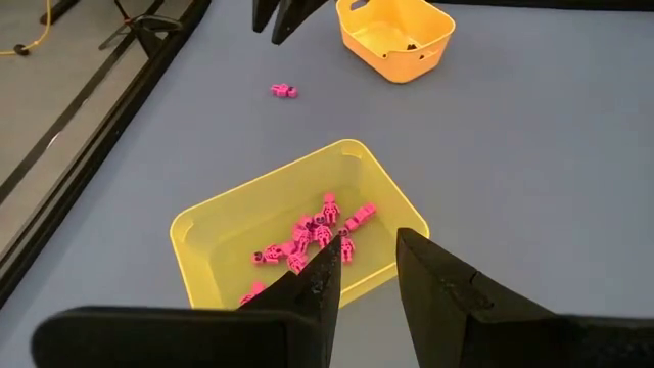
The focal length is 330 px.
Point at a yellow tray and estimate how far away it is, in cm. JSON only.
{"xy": [389, 25], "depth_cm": 51.1}
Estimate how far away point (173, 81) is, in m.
0.476
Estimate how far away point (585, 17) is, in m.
0.510
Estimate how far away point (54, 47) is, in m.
2.030
